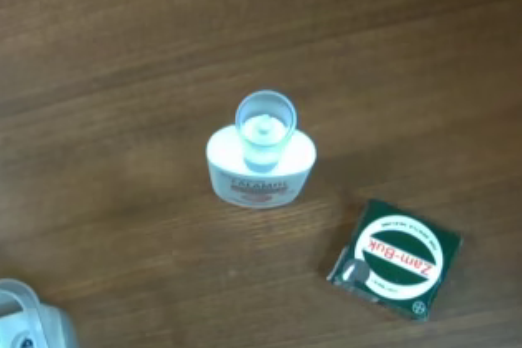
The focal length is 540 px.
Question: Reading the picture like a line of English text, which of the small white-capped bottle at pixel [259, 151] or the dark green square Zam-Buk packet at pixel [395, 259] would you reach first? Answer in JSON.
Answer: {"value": "the small white-capped bottle"}

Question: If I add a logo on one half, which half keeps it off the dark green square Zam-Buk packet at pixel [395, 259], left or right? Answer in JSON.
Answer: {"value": "left"}

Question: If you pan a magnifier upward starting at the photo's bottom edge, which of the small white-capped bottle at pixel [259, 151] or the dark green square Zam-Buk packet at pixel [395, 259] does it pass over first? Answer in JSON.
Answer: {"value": "the dark green square Zam-Buk packet"}

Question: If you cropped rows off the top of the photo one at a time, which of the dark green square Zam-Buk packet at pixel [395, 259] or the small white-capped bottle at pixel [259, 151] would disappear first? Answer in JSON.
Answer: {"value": "the small white-capped bottle"}

